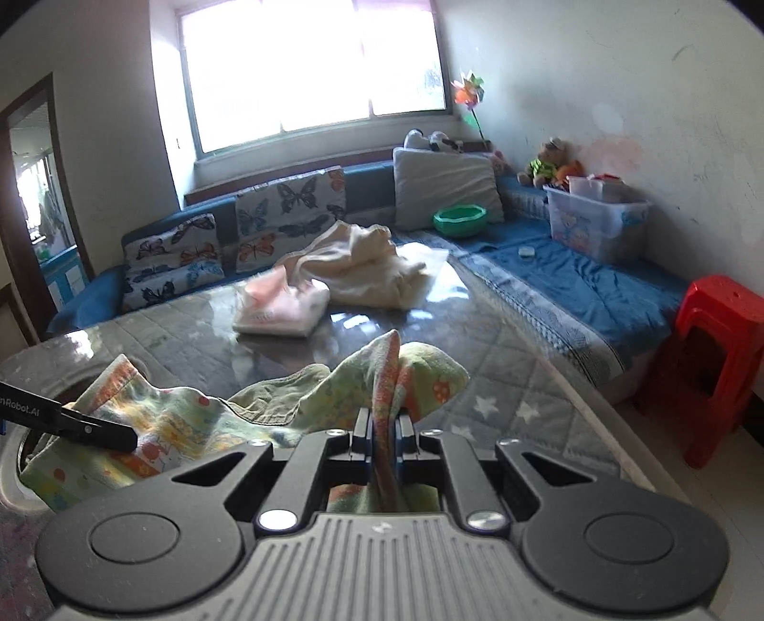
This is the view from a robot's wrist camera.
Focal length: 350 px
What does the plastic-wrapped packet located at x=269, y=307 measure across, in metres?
around 0.082 m

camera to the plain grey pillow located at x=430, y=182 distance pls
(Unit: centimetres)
around 180.4 cm

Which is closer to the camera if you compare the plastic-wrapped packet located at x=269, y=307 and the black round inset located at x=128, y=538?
the black round inset

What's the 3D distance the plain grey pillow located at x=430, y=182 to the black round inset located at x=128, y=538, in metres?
around 1.976 m

